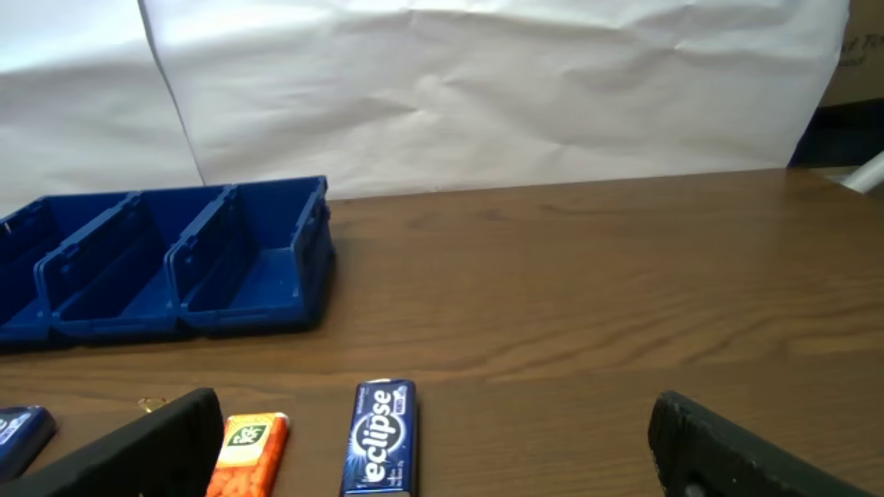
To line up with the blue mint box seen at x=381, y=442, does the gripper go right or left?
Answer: left
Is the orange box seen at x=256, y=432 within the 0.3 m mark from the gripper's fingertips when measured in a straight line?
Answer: yes
